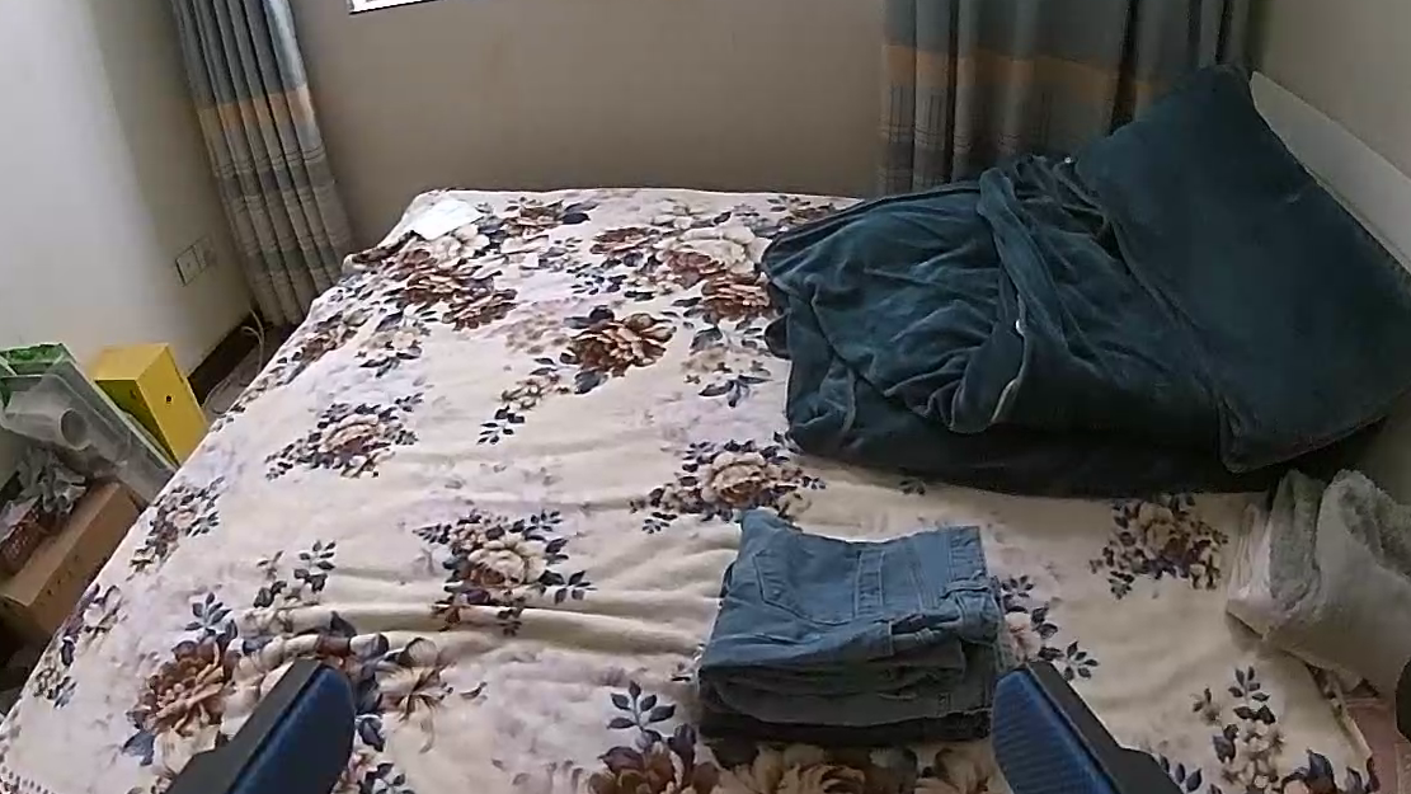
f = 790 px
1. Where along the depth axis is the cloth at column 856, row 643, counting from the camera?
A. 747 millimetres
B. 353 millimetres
A
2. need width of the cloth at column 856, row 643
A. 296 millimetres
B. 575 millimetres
A
